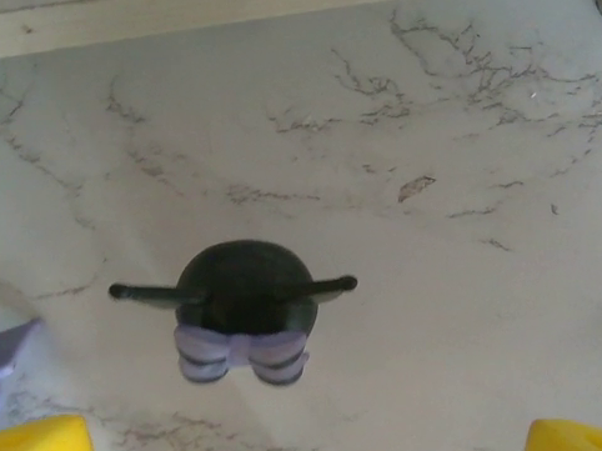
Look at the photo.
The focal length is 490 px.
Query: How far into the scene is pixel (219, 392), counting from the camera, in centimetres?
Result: 15.3 cm
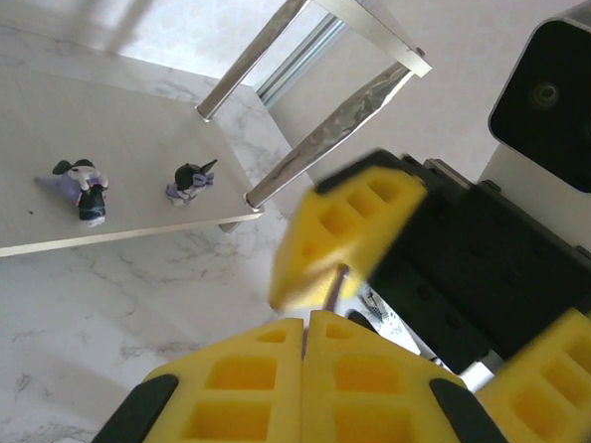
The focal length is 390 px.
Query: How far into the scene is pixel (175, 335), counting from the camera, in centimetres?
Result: 42.8 cm
